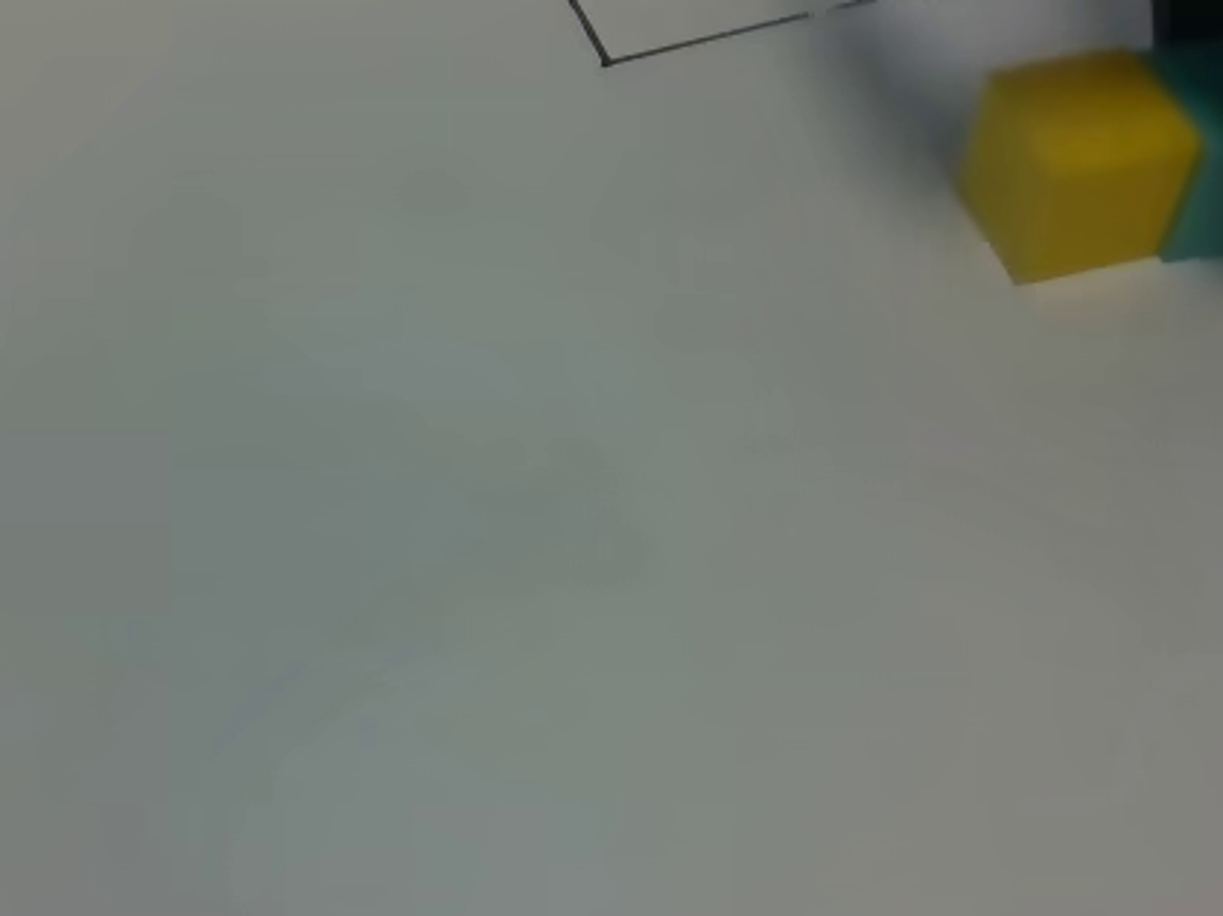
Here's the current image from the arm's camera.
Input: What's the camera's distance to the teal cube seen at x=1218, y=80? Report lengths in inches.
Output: 14.5in
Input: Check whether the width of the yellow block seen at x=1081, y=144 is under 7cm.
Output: yep
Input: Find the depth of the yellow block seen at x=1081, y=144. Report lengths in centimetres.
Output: 36.1cm
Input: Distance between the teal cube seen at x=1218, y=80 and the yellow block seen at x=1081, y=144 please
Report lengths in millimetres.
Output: 35mm
